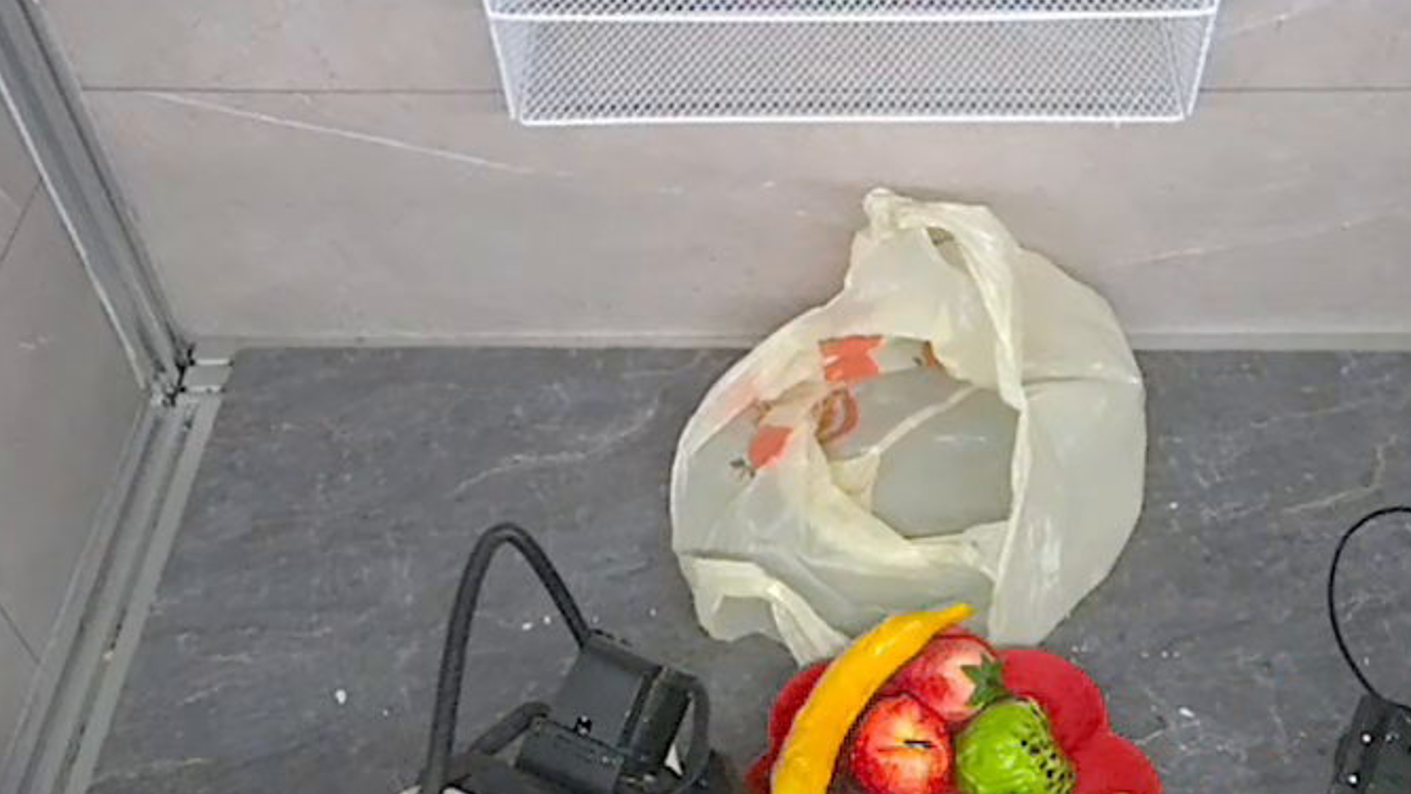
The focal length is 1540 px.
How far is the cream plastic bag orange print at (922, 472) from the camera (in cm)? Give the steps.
Edge pixels: (764, 331), (1081, 613)
Real span ≈ 30.1 cm
Span in pixels = √((1081 - 764)² + (613 - 331)²) = 424 px
Depth = focal length × real span / span in pixels = 1540 × 30.1 / 424 = 109.3 cm
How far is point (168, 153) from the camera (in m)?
1.119
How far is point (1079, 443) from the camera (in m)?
1.050
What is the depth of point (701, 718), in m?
0.767
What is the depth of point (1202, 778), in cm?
99.1
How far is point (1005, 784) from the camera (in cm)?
92.6
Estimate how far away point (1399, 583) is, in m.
1.087
